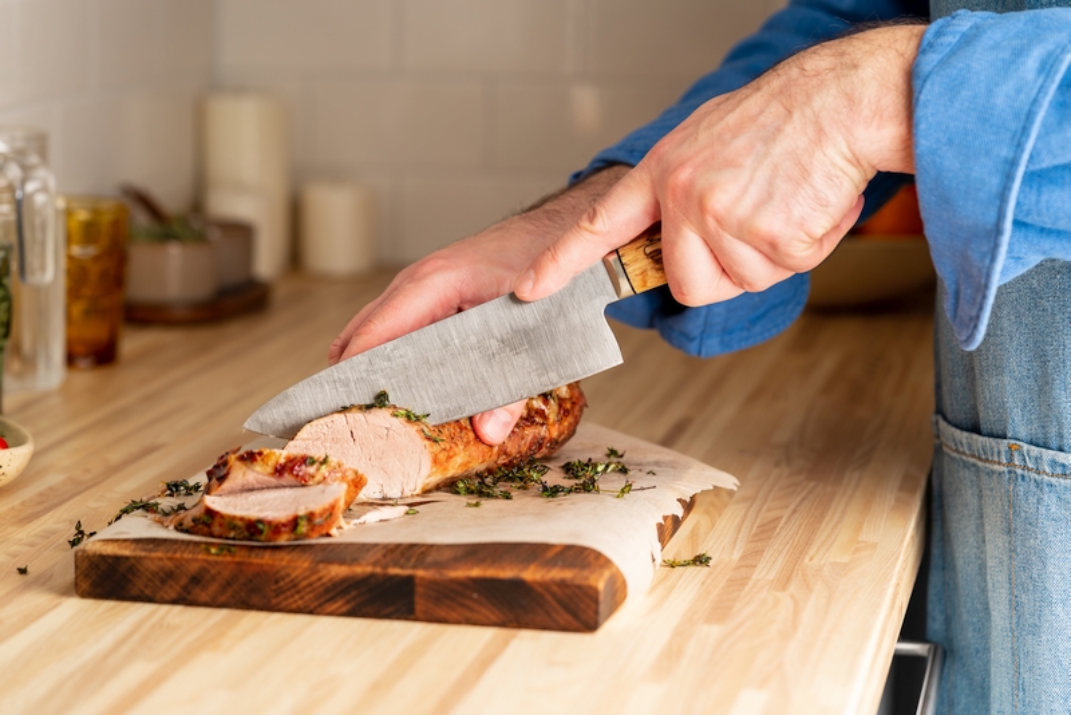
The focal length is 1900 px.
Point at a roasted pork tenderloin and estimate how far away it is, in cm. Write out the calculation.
Location: (360, 467)
Edges: (159, 520), (581, 411)
Span in the image = sqrt((581 - 159)**2 + (520 - 411)**2) = 436 px
True span ~ 21.1 cm
Distance = focal length * true span / span in the image = 1900 * 21.1 / 436 = 91.9 cm
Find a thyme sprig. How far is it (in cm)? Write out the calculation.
Location: (592, 469)
Edges: (561, 469), (627, 467)
Span in the image = sqrt((627 - 561)**2 + (469 - 467)**2) = 66 px
True span ~ 3.3 cm
Distance = focal length * true span / span in the image = 1900 * 3.3 / 66 = 95.0 cm
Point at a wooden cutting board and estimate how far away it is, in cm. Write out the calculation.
Location: (434, 553)
Edges: (80, 591), (734, 484)
Span in the image = sqrt((734 - 80)**2 + (591 - 484)**2) = 663 px
True span ~ 29.7 cm
Distance = focal length * true span / span in the image = 1900 * 29.7 / 663 = 85.1 cm
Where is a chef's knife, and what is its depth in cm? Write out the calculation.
Location: (482, 352)
Edges: (249, 429), (663, 284)
Span in the image = sqrt((663 - 249)**2 + (429 - 284)**2) = 439 px
True span ~ 21.6 cm
Distance = focal length * true span / span in the image = 1900 * 21.6 / 439 = 93.5 cm
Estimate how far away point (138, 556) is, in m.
0.852
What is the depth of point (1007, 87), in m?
0.803
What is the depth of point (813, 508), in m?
0.994
